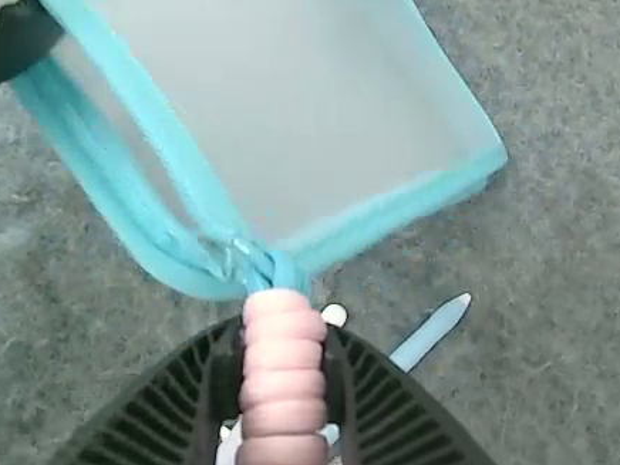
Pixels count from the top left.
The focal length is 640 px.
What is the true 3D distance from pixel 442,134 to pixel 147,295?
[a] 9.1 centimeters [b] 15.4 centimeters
[b] 15.4 centimeters
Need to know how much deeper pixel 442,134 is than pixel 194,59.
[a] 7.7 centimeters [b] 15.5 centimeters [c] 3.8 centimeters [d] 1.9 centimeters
[a] 7.7 centimeters
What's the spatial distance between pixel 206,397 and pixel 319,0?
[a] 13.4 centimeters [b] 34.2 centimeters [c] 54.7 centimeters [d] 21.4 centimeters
[d] 21.4 centimeters
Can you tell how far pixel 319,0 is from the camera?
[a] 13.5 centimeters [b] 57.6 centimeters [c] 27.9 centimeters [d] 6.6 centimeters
[c] 27.9 centimeters
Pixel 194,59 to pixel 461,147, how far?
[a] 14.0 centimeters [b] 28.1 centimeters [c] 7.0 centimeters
[a] 14.0 centimeters
